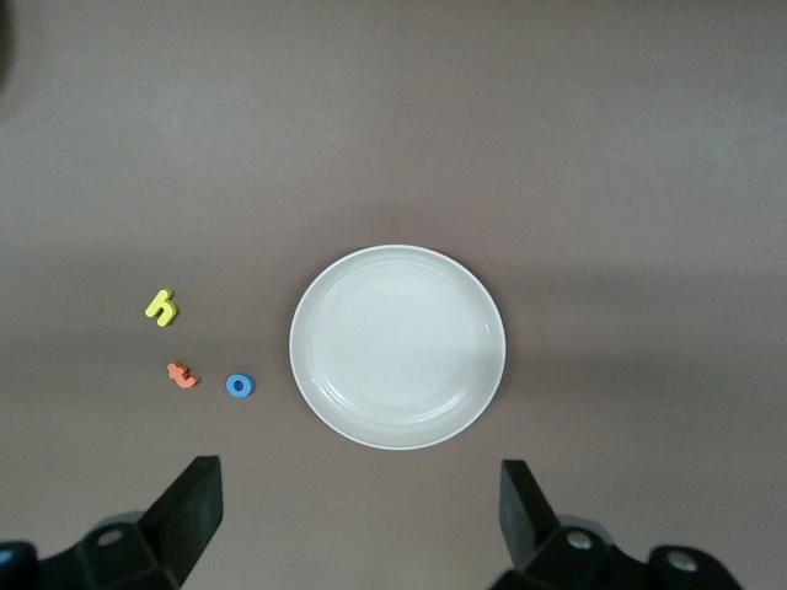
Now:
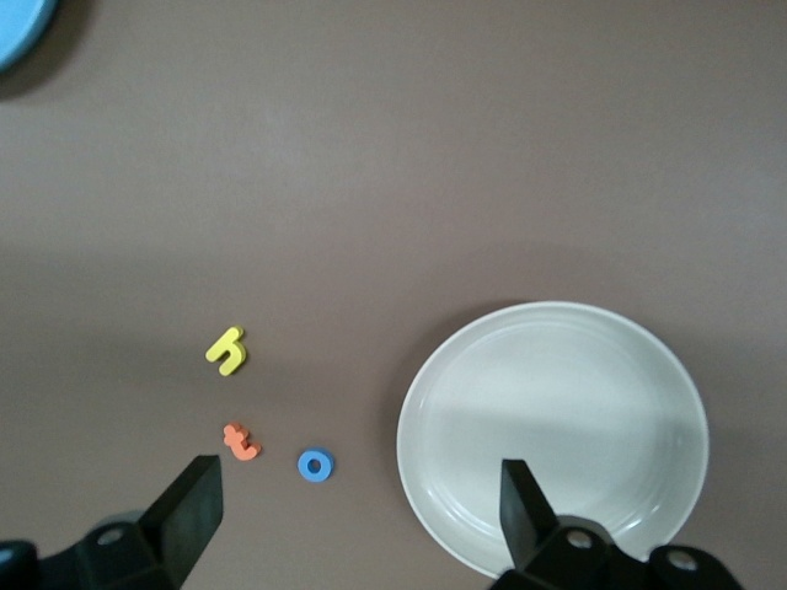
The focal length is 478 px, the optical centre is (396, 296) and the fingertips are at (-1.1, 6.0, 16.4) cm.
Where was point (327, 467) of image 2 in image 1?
[248, 384]
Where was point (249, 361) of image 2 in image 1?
[179, 313]
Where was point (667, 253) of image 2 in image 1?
[471, 203]
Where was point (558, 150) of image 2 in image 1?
[386, 133]
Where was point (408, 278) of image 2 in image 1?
[286, 238]
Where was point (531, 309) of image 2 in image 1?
[374, 251]
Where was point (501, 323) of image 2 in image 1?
[353, 264]
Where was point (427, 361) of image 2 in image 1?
[301, 298]
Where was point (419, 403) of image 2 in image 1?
[304, 329]
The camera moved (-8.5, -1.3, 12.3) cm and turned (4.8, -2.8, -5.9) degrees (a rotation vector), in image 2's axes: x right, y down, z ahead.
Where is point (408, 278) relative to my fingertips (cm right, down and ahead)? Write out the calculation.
Match in image 1: (286, 238)
Lens distortion: small
With the camera's turn undone = (286, 238) rotated by (-4.8, 2.8, 5.9) degrees = (315, 269)
Parallax in x = 315 − 408 = -93 px
Pixels from centre = 315 − 396 = -81 px
Depth = (focal length × move right − pixels from centre × move ahead) ÷ parallax = (478 × (-8.5) − (-81) × 12.3) ÷ (-93) = (-4063 − (-996.3)) ÷ (-93) = -3066.7 ÷ (-93) = 33.0 cm
Right of the camera = (x − centre x) × depth ÷ focal length = (408 − 396) × 33.0 ÷ 478 = 0.8 cm
Down from the camera = (y − centre y) × depth ÷ focal length = (278 − 296) × 33.0 ÷ 478 = -1.2 cm
Offset = (right, down, depth) − fingertips = (0.8, -1.2, 33.0) − (-1.1, 6.0, 16.4) = (1.9, -7.2, 16.6) cm
If I closed now, would that point be between the fingertips? no
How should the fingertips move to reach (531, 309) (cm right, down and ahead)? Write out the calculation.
Match in image 1: (374, 251)
Lens distortion: small
With the camera's turn undone = (374, 251) rotated by (-4.8, 2.8, 5.9) degrees = (400, 290)
Parallax in x = 400 − 531 = -131 px
Pixels from centre = 400 − 396 = 4 px
Depth = (focal length × move right − pixels from centre × move ahead) ÷ parallax = (478 × (-8.5) − 4 × 12.3) ÷ (-131) = (-4063 − 49.2) ÷ (-131) = -4112.2 ÷ (-131) = 31.4 cm
Right of the camera = (x − centre x) × depth ÷ focal length = (531 − 396) × 31.4 ÷ 478 = 8.9 cm
Down from the camera = (y − centre y) × depth ÷ focal length = (309 − 296) × 31.4 ÷ 478 = 0.9 cm
Offset = (right, down, depth) − fingertips = (8.9, 0.9, 31.4) − (-1.1, 6.0, 16.4) = (10.0, -5.1, 15.0) cm
If I closed now, would that point be between the fingertips? no
